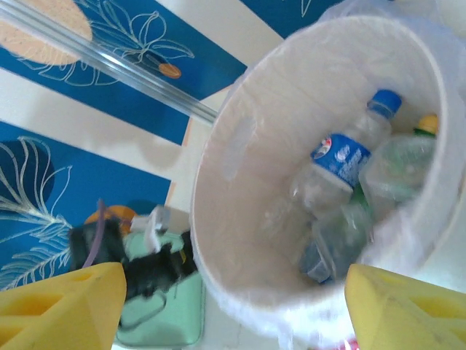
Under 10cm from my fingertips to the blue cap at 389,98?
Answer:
Nope.
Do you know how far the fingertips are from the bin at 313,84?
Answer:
Roughly 29.8cm.
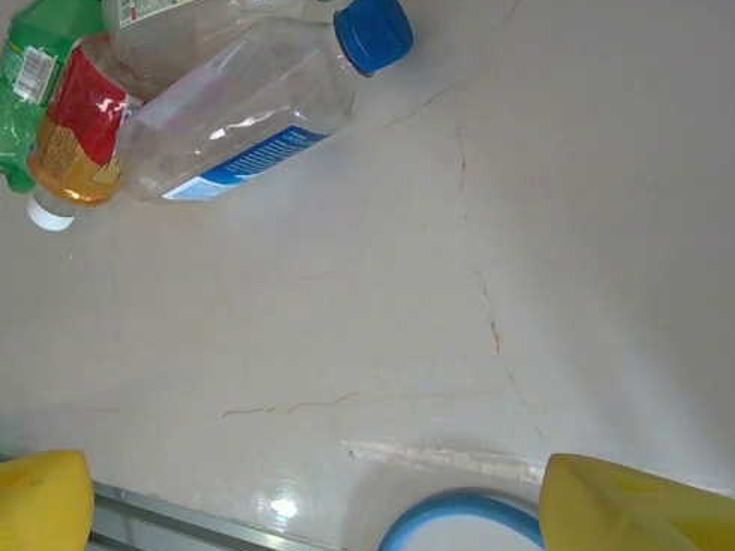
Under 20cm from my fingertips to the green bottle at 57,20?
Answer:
Nope.
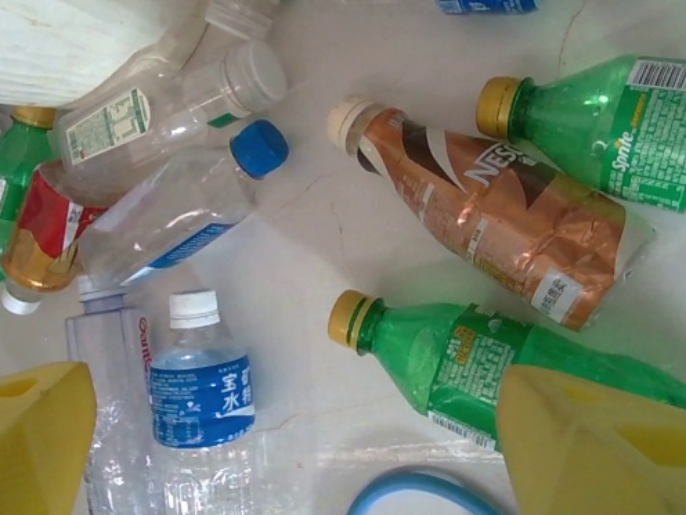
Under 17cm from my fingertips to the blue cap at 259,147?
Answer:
Nope.
